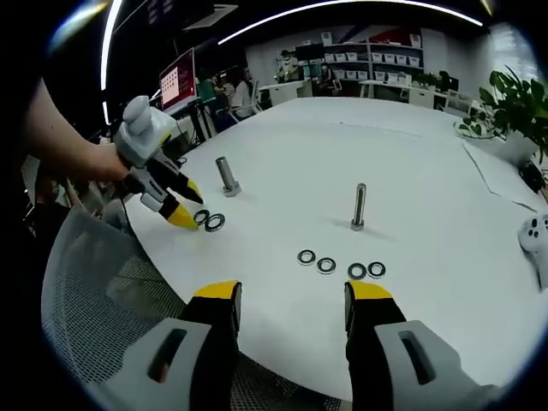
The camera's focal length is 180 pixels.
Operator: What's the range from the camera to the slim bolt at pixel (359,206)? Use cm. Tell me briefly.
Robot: I'd estimate 18.5 cm.
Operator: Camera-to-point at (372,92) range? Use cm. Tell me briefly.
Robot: Its depth is about 340.6 cm.
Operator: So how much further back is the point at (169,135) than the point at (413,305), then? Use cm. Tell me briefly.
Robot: 7.7 cm farther.
